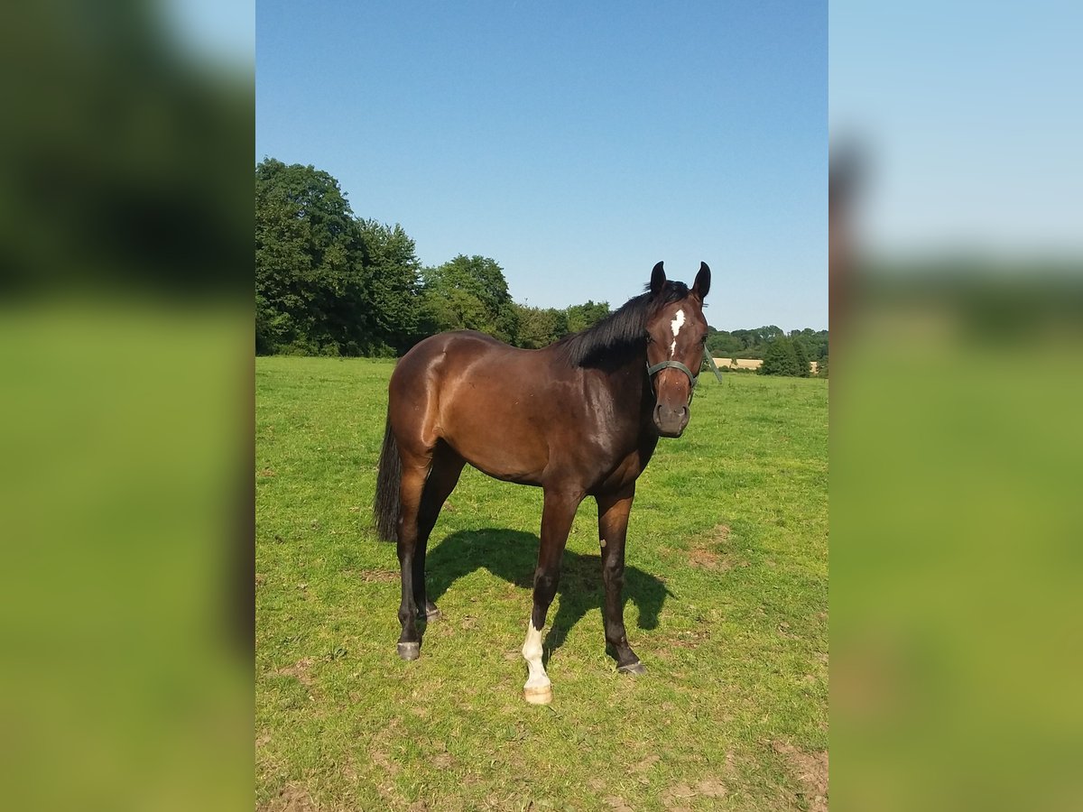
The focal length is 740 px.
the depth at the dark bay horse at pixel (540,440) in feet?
11.1 feet
